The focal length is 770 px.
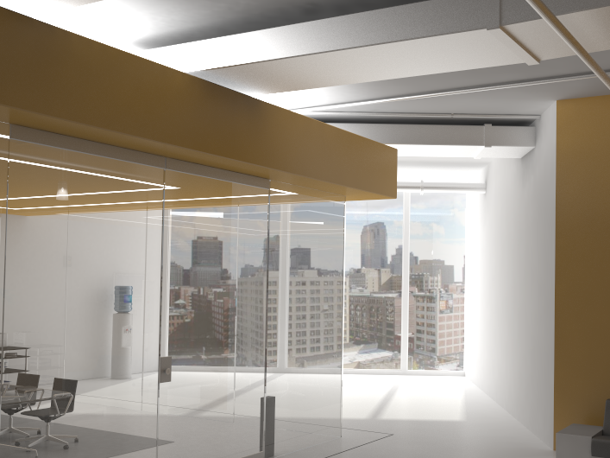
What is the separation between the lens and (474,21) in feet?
19.1

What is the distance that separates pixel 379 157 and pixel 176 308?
385 cm

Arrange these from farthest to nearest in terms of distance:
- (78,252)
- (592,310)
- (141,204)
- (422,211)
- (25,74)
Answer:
1. (422,211)
2. (592,310)
3. (141,204)
4. (78,252)
5. (25,74)

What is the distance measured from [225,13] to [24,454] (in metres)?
4.16

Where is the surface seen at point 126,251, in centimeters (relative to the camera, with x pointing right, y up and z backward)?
(-165, -22, -722)

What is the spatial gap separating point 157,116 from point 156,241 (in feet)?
4.26

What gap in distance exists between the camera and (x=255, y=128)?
8065 millimetres

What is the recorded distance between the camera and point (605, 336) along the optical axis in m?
9.23

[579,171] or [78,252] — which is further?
[579,171]

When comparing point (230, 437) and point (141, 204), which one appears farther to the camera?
point (230, 437)

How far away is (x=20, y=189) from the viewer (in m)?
6.31

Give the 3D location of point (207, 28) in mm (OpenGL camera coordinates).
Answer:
(-933, 1923, -7547)

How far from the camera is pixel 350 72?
7.15 m

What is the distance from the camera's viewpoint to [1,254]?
20.1 feet

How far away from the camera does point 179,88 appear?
7138 millimetres

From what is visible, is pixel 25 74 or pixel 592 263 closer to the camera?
pixel 25 74

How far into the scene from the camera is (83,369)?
677 centimetres

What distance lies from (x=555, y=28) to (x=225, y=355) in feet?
16.3

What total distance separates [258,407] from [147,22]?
4337 mm

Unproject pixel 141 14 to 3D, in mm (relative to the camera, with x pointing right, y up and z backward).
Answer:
(-1485, 1959, -7209)

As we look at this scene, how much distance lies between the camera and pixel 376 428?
35.9ft

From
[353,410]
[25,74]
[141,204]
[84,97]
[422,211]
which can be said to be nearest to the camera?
[25,74]

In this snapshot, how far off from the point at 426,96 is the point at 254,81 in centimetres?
283
